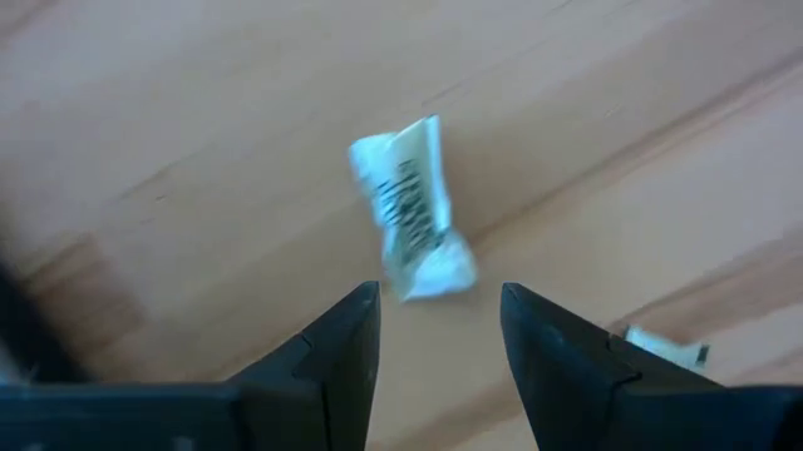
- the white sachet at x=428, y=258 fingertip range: 30 millimetres
